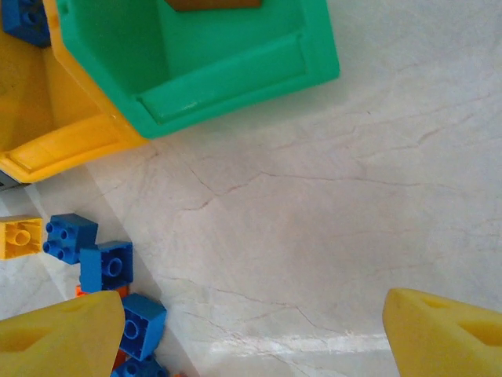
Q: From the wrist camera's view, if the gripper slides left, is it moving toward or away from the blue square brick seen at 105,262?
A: Toward.
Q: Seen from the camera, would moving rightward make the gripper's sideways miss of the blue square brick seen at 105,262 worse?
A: Yes.
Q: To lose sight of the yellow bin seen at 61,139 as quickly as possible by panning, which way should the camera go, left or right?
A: Right.
